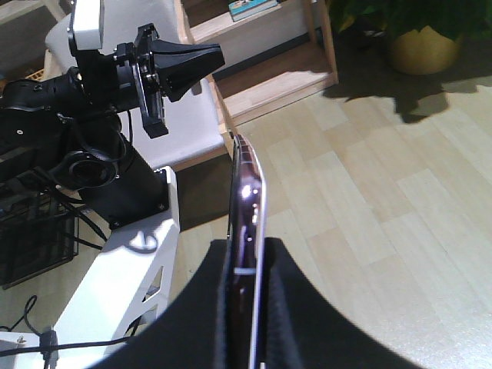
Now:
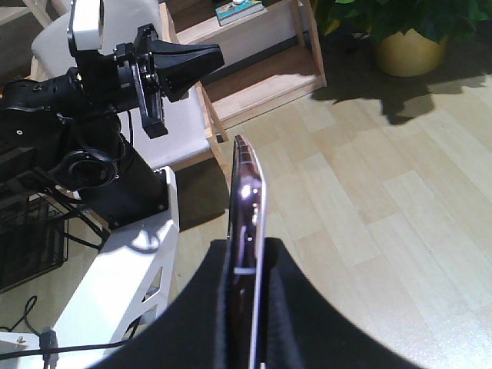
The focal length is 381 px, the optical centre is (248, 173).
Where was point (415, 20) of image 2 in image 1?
[431, 18]
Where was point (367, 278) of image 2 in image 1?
[382, 277]
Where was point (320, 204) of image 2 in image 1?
[332, 202]
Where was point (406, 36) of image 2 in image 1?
[421, 34]
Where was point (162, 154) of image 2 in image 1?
[176, 149]
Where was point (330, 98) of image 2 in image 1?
[342, 96]
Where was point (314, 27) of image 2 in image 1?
[327, 23]
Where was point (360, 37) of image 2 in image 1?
[373, 34]
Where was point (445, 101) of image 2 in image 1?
[460, 100]
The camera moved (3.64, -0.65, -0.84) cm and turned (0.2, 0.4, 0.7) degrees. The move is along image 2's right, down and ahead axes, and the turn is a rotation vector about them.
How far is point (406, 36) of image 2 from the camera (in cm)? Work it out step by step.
Match in image 1: (421, 34)
Lens distortion: small
Without the rotation = (421, 34) rotated by (-0.2, -0.4, -0.7) degrees = (416, 34)
Parallax in x = 416 - 406 = 10 px
Pixels from centre = 416 - 248 = 168 px
Depth = (focal length * move right - pixels from centre * move ahead) / parallax = (381 * 3.64 - 168 * (-0.84)) / 10 = (1386.84 - (-141.12)) / 10 = 1527.96 / 10 = 152.8 cm
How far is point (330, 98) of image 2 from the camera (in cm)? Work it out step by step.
Match in image 1: (342, 96)
Lens distortion: small
Without the rotation = (342, 96) rotated by (-0.2, -0.4, -0.7) degrees = (338, 96)
Parallax in x = 338 - 330 = 8 px, too small to triangulate
Estimated depth ~ 175.8 cm
